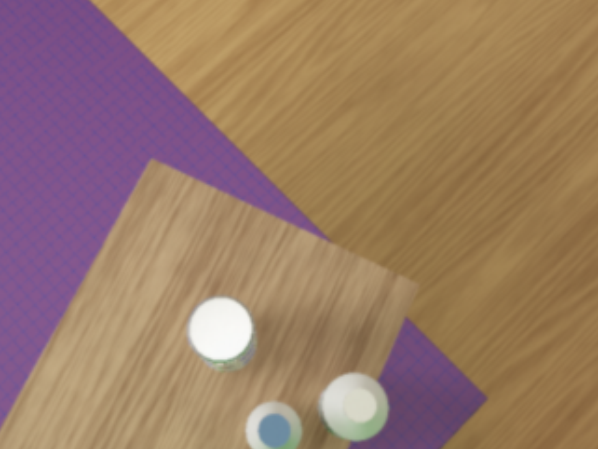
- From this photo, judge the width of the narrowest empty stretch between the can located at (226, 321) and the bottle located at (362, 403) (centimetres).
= 8.5
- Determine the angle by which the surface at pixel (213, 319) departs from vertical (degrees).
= 90
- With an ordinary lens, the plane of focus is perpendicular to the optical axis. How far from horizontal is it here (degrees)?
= 15
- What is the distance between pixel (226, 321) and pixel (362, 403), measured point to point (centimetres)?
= 14.9
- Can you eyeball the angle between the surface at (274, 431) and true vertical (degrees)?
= 90
